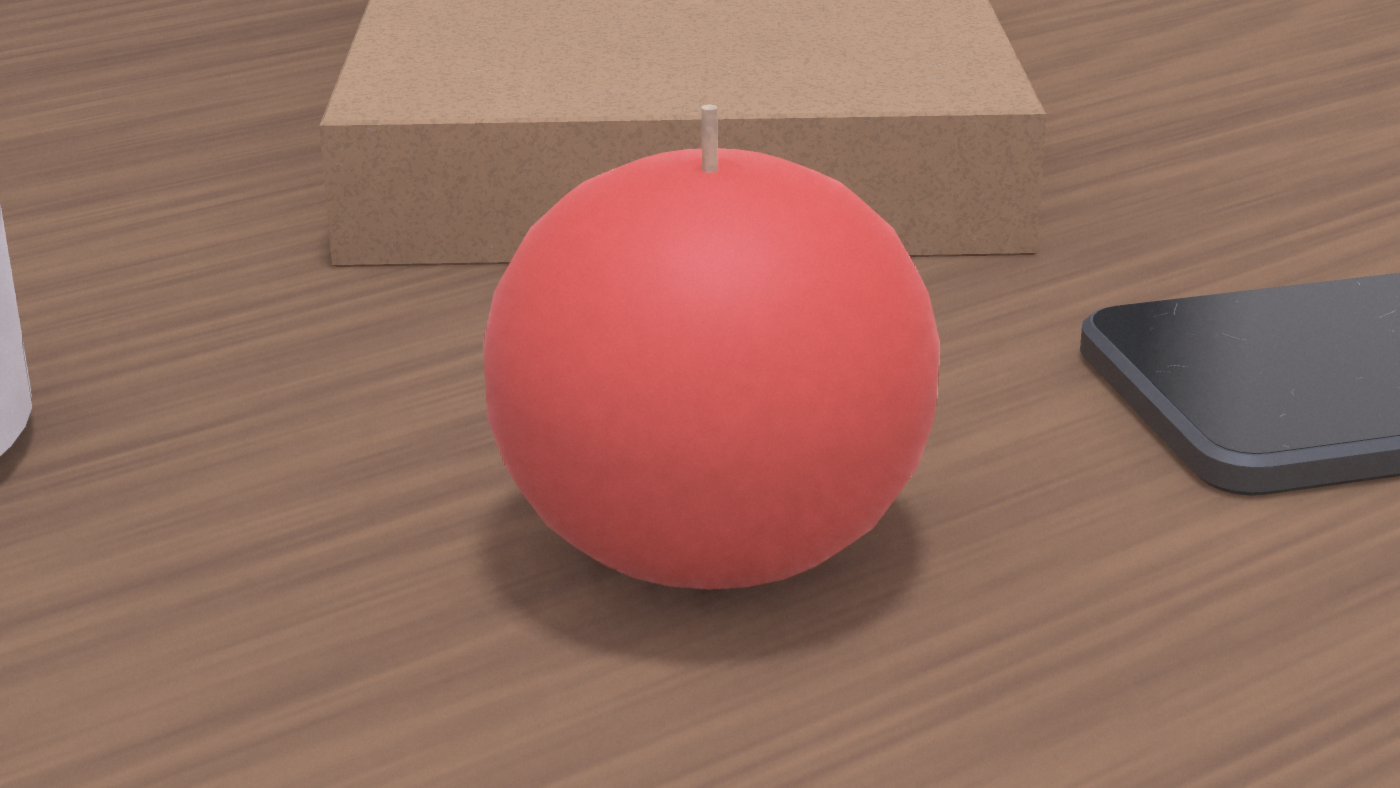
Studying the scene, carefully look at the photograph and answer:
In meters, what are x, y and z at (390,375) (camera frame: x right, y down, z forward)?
(-0.061, -0.004, 0.427)

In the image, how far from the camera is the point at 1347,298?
1.430ft

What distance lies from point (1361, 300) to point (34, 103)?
346 mm

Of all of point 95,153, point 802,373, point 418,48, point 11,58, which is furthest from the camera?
point 11,58

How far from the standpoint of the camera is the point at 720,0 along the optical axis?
1.767 ft

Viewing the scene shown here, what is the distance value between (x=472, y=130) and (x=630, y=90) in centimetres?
3.8

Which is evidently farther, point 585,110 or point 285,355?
point 585,110

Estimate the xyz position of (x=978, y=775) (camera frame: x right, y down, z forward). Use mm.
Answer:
(40, 54, 309)

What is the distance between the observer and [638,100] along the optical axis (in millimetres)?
471

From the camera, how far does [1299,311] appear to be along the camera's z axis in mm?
430

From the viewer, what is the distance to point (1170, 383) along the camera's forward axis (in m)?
0.402

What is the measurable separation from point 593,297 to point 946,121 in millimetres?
164

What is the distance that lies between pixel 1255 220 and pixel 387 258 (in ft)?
0.647

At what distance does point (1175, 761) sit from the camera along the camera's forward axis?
31.1 centimetres

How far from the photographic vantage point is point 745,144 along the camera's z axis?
1.523ft

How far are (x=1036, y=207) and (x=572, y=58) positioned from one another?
0.112 meters

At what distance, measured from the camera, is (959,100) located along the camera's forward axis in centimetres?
46.9

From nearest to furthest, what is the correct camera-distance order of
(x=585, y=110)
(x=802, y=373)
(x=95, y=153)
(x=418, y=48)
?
(x=802, y=373) → (x=585, y=110) → (x=418, y=48) → (x=95, y=153)

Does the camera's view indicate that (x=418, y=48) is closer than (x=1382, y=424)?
No

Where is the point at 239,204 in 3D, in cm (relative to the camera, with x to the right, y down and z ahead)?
(-10.8, -4.5, 51.0)

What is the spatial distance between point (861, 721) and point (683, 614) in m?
0.040

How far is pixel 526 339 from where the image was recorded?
327 mm

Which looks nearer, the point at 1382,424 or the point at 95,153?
the point at 1382,424
